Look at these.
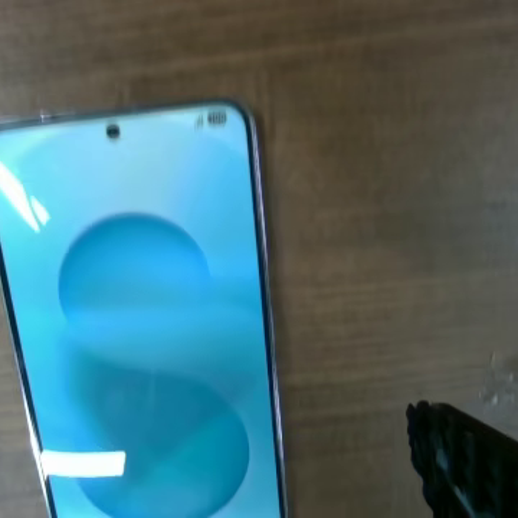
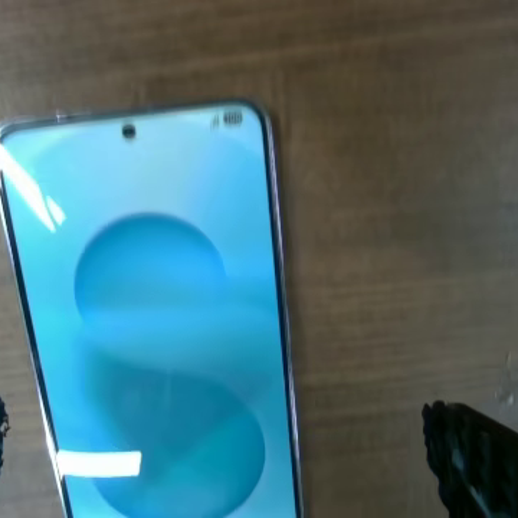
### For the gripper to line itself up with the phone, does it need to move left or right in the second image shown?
Left

